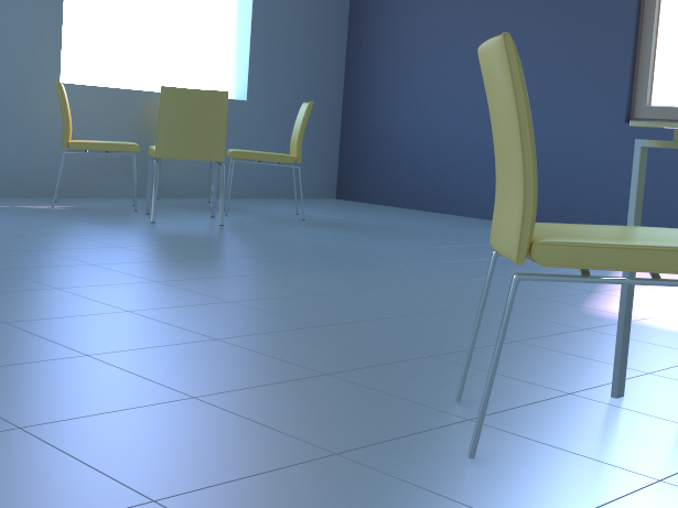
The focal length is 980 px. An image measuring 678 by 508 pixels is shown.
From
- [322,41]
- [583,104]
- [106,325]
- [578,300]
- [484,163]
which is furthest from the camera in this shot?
[322,41]

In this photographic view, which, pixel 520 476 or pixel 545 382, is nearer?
pixel 520 476

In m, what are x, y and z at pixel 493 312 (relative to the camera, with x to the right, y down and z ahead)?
(0.48, 0.18, 3.05)

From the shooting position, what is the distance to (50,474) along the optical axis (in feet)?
4.70

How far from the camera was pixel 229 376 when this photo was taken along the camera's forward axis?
2058 mm

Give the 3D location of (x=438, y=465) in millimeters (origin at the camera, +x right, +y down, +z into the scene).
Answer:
(160, 340, 1586)

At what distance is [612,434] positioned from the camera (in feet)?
5.98

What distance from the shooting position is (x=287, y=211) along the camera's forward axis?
633 centimetres

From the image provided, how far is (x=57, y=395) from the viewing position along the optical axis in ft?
6.02

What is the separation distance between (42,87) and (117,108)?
54cm

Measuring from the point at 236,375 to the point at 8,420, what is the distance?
0.53 metres

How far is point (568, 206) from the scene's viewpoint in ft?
20.7

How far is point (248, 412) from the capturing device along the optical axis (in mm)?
1806

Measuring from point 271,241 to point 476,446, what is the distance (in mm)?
3000

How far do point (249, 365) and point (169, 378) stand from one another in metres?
0.22

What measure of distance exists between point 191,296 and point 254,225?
2311mm

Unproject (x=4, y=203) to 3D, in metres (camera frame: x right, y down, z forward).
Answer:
(-1.87, -0.29, 5.50)

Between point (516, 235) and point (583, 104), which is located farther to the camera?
point (583, 104)

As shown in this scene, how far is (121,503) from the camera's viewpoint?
53.0 inches

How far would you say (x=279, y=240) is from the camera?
4608 millimetres

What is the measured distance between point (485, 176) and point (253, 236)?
254 centimetres

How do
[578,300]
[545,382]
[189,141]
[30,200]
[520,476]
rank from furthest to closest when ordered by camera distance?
[30,200] > [189,141] > [578,300] > [545,382] > [520,476]

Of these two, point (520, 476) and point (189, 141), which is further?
point (189, 141)
